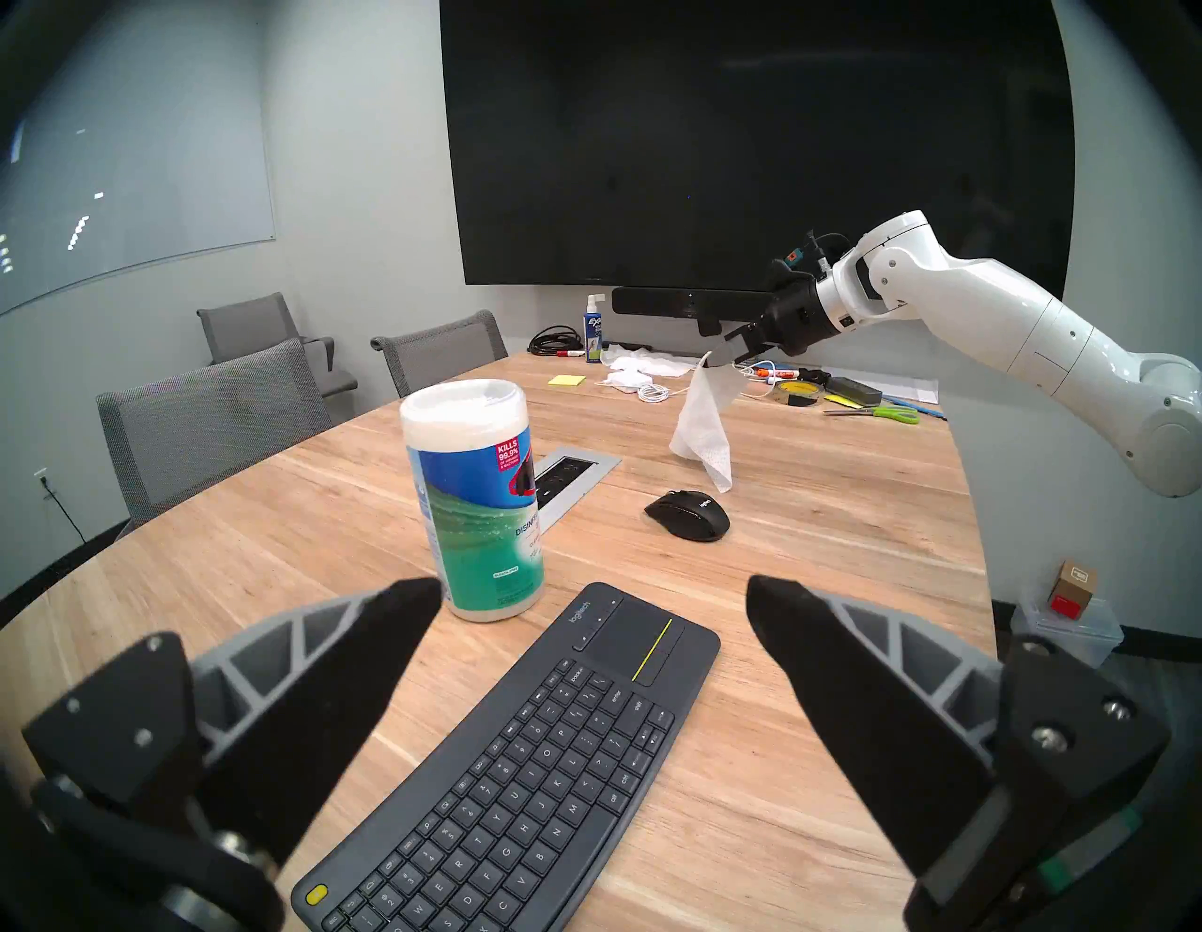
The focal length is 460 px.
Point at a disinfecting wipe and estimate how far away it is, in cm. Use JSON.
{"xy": [465, 428], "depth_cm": 34.6}
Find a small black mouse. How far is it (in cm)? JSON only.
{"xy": [690, 516], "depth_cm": 53.5}
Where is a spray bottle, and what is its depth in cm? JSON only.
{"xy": [590, 315], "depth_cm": 126.8}
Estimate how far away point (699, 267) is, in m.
1.16
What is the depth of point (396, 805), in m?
0.26
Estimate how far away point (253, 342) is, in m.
2.07
